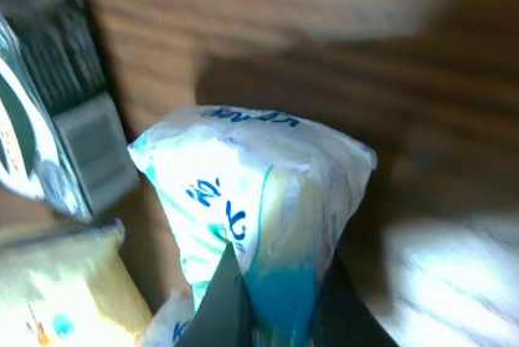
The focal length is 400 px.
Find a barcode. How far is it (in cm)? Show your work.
Position in the image: (90, 126)
Opposite edges: (73, 164), (125, 144)
Apparent span = sqrt((125 - 73)^2 + (164 - 144)^2) = 56 px
Real span ≈ 1.6 cm
Depth = focal length * real span / apparent span = 400 * 1.6 / 56 = 11.4 cm
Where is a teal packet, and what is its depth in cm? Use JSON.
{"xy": [4, 47], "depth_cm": 10.2}
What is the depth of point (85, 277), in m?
0.128
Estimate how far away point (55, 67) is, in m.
0.107
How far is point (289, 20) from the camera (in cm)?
8.1
